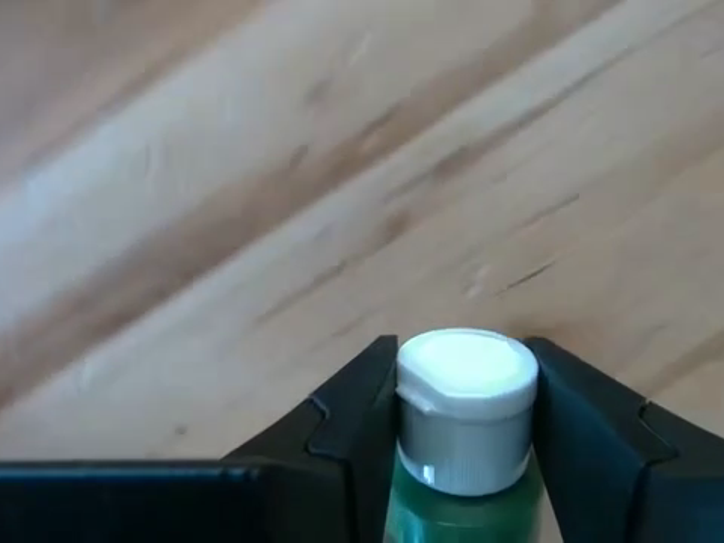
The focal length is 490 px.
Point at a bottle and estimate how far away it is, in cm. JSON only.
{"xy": [465, 492], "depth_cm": 8.6}
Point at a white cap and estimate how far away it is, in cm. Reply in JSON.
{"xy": [465, 367], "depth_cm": 8.7}
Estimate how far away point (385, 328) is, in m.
0.13
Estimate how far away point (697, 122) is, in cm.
12.7
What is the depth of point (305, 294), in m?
0.13
